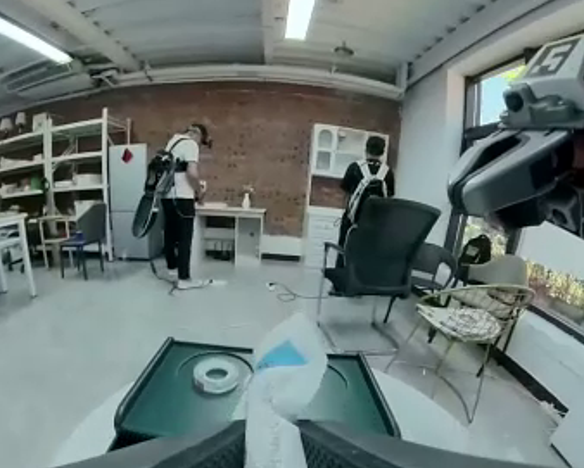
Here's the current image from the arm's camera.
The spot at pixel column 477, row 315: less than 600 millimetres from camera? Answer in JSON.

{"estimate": false}

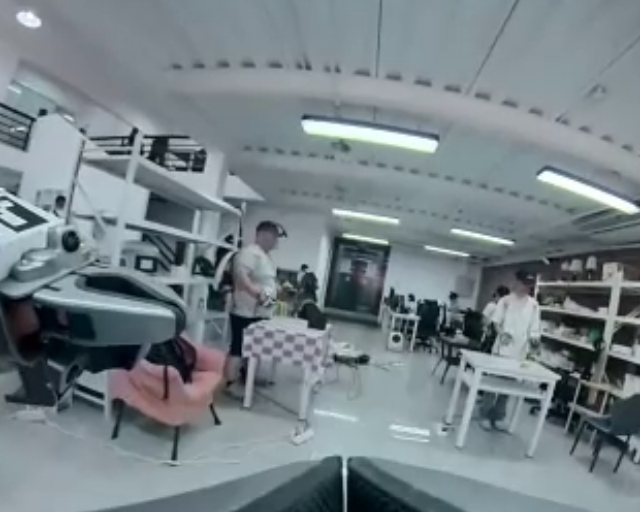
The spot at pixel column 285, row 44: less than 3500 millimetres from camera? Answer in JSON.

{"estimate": true}

